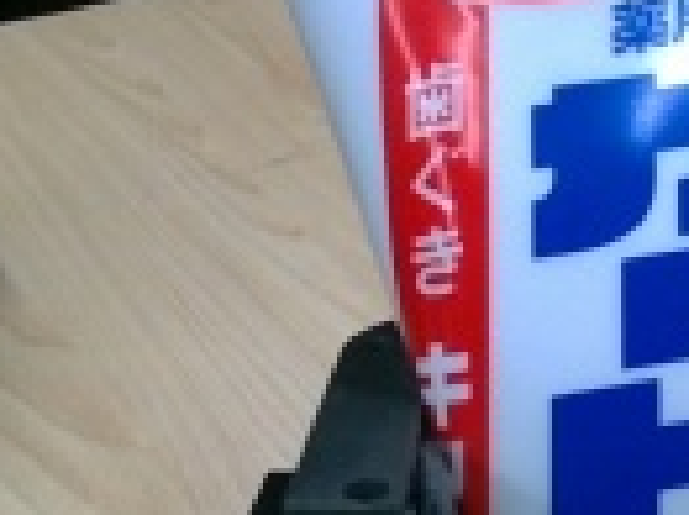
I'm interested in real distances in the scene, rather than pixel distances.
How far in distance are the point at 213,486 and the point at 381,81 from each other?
287 millimetres

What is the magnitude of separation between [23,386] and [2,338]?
0.082 feet

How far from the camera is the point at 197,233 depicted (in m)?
0.446

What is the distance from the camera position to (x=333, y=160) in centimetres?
48.7

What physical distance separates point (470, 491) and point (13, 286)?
360 mm

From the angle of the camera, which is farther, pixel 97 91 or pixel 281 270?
pixel 97 91

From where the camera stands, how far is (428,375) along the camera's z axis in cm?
8.1

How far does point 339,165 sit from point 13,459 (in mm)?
188

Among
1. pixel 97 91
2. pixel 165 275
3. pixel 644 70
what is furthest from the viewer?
pixel 97 91

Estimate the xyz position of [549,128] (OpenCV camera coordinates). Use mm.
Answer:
(13, -8, 74)

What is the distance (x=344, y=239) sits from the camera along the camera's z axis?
1.465 ft

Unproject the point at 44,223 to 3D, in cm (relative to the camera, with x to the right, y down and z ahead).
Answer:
(-10.9, -1.2, 45.0)

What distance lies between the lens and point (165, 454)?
35.9 centimetres

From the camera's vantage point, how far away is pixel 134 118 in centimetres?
50.8

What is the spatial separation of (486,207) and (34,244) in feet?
1.251

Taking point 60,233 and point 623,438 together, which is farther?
point 60,233

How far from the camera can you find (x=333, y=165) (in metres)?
0.484

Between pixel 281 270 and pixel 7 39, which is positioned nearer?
pixel 281 270

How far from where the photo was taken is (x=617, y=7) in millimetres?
71

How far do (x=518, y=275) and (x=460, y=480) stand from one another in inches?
0.63

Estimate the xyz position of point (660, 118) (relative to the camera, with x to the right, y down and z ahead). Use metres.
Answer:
(0.021, -0.009, 0.073)

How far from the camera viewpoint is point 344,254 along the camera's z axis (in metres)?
0.439

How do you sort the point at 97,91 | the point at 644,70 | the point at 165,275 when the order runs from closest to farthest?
1. the point at 644,70
2. the point at 165,275
3. the point at 97,91
